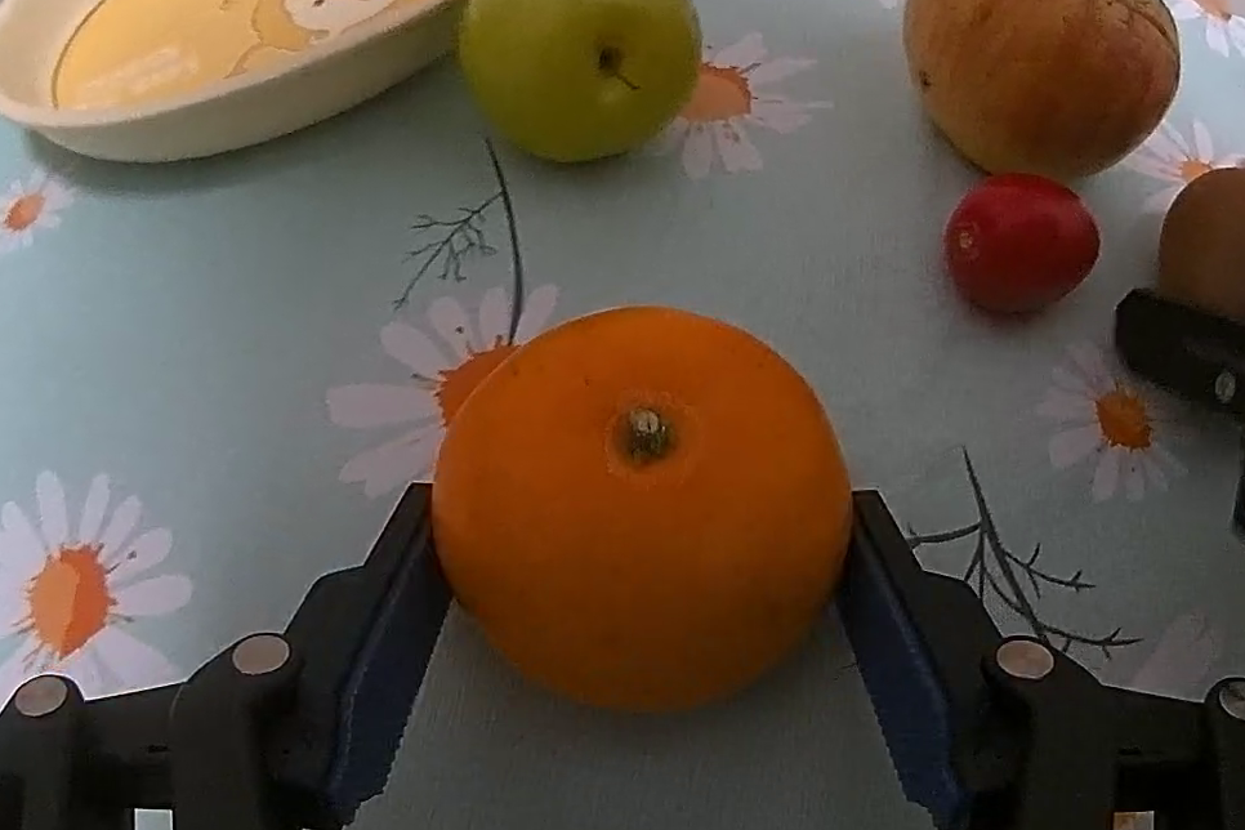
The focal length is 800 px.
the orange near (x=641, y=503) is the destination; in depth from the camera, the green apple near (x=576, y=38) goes closer
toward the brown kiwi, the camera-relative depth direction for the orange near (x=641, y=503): farther
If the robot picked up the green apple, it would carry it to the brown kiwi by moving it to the right in the frame.
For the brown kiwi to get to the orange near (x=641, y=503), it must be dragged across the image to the left.
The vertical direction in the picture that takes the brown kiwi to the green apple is up.
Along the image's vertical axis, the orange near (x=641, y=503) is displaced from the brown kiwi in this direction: down.
